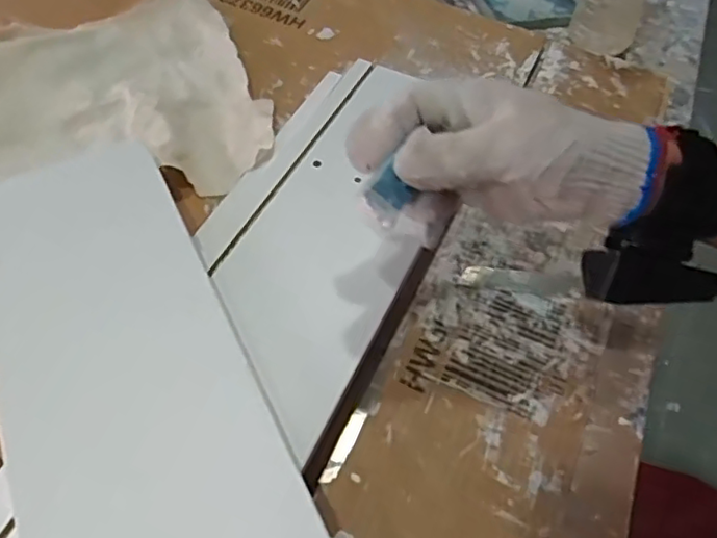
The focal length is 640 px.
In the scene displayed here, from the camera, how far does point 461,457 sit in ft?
1.23

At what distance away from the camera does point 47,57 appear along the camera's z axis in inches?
20.64

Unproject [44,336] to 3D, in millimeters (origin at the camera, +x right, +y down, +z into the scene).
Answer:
(-167, 35, 347)

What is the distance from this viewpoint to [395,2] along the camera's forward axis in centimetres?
61.7

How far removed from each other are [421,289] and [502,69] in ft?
0.84

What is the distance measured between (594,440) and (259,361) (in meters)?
0.20

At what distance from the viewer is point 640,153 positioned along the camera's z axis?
0.33 meters

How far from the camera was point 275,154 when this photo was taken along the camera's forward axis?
0.46 m

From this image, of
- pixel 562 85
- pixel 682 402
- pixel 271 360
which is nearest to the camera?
pixel 271 360

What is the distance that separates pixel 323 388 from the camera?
35.3cm

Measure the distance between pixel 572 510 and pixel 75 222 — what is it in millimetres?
329

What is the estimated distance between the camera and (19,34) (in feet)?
1.74

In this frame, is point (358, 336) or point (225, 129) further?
point (225, 129)

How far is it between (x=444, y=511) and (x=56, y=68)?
1.474ft

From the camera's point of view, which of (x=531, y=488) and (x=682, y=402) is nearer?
(x=531, y=488)

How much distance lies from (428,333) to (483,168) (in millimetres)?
139

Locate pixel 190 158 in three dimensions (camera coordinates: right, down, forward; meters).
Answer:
(-0.124, -0.083, 0.468)

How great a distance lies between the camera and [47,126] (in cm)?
49.0

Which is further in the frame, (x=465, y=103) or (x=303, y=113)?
(x=303, y=113)

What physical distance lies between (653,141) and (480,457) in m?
0.20

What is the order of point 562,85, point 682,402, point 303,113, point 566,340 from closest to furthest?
point 566,340 < point 303,113 < point 562,85 < point 682,402

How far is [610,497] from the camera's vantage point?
37.3cm

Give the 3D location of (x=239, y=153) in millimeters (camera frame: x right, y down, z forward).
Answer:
(-89, -88, 475)
